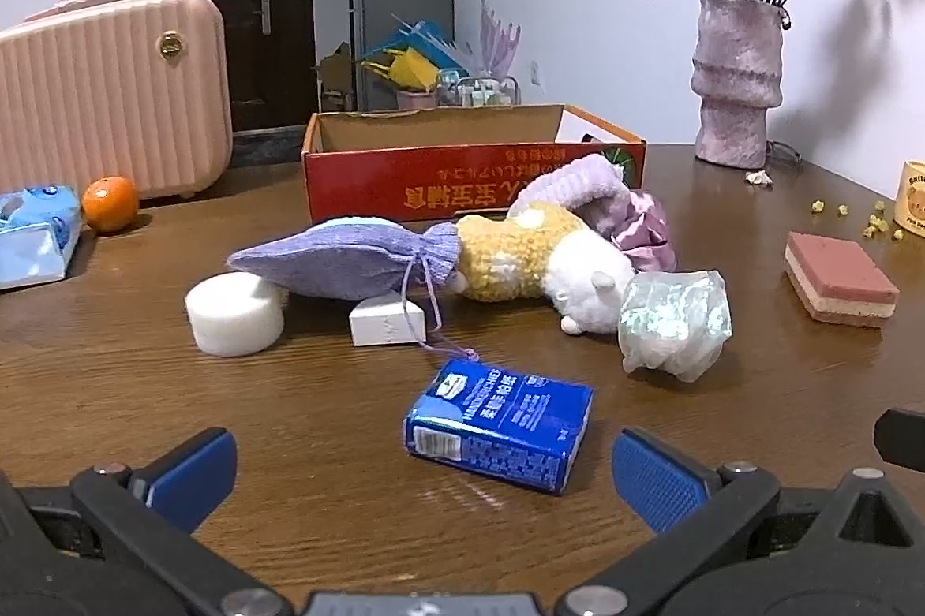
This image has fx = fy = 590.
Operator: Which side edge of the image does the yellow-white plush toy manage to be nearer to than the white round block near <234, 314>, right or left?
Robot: right
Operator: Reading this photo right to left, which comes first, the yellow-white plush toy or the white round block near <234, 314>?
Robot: the yellow-white plush toy
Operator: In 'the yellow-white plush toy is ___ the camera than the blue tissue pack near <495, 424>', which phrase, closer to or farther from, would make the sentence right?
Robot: farther from
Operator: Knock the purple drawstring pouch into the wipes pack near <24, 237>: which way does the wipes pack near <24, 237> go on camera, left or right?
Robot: left
